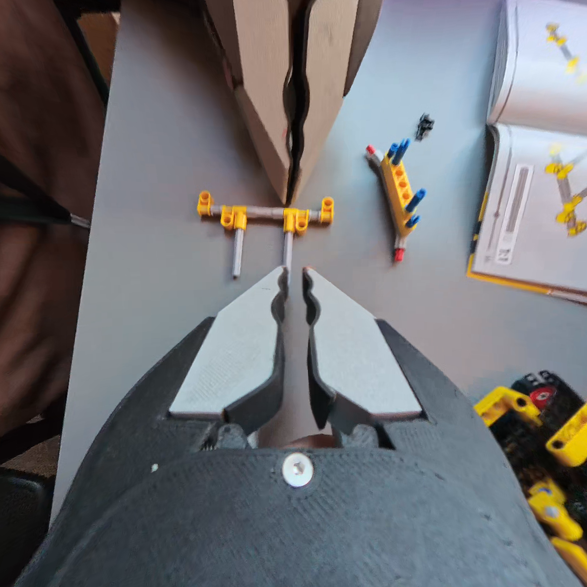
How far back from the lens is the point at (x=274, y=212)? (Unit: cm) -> 16.7 centimeters
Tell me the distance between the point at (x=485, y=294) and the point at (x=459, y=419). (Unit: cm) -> 12.9 centimeters
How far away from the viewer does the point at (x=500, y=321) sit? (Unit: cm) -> 15.5 centimeters
